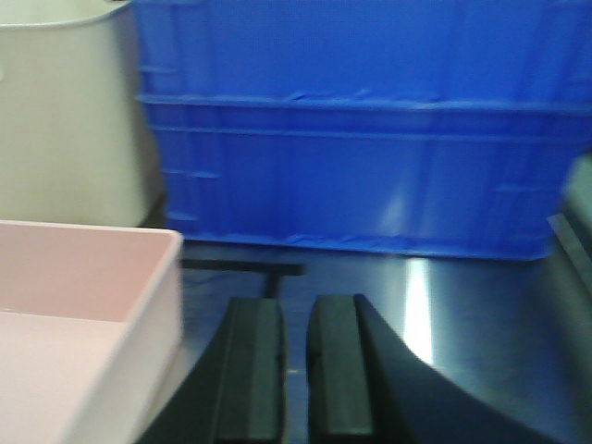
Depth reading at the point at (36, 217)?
49.9 cm
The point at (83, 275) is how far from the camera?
38.0 cm
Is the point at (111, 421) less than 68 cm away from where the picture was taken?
Yes
